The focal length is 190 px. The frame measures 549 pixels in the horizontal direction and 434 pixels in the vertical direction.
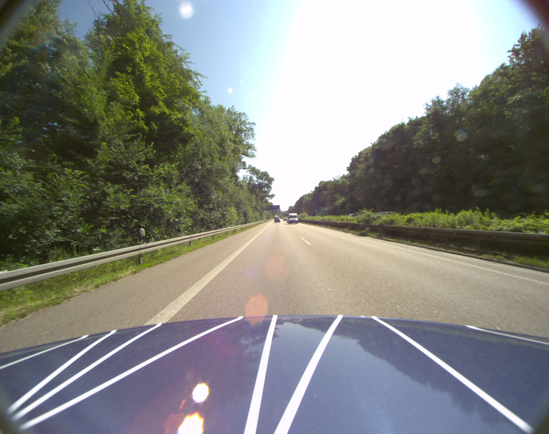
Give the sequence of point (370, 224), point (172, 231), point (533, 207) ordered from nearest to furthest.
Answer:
point (172, 231)
point (370, 224)
point (533, 207)

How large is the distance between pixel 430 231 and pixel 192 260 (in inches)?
417

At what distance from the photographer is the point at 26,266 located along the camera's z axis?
4.63 m

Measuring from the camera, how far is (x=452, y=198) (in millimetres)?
26277

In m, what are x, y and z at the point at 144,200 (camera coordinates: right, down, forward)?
(-5.81, -0.82, 8.57)

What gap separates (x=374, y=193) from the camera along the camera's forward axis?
1749 inches

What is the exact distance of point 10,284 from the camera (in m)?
3.42

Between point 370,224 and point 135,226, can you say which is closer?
point 135,226

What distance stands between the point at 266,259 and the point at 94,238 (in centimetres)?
632

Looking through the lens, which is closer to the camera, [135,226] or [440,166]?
[135,226]

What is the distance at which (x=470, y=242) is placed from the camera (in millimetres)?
7348

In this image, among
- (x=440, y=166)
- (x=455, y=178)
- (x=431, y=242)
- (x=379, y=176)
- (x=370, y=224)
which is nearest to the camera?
(x=431, y=242)

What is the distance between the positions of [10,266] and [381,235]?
1611 cm

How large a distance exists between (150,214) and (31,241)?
16.4ft

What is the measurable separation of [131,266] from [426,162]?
142ft

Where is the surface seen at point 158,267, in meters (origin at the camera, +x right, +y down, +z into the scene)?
(-4.21, 1.73, 6.96)

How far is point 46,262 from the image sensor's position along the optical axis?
586 centimetres

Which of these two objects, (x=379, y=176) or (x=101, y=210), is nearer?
(x=101, y=210)

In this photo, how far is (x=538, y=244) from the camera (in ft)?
17.0

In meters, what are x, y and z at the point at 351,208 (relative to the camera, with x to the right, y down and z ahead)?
(23.71, -3.26, 60.53)

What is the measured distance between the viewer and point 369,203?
49.7m

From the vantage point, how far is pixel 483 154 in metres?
28.6

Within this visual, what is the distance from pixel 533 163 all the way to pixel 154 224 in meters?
31.5
